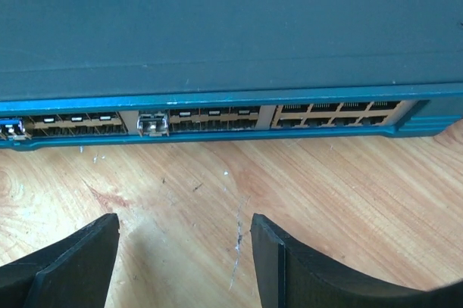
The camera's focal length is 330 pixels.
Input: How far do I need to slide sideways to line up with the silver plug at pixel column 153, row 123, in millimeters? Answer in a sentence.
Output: To be in line with the silver plug at pixel column 153, row 123, the fingertips should slide 14 mm to the left.
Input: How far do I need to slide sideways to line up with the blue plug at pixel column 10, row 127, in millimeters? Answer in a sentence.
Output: To be in line with the blue plug at pixel column 10, row 127, the fingertips should slide 81 mm to the left.
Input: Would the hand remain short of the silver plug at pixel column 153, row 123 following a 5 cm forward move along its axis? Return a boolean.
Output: False
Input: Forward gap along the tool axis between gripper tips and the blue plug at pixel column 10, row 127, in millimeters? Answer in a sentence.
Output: Ignoring sideways offset, the blue plug at pixel column 10, row 127 is ahead of the fingertips along the tool axis by 35 mm.
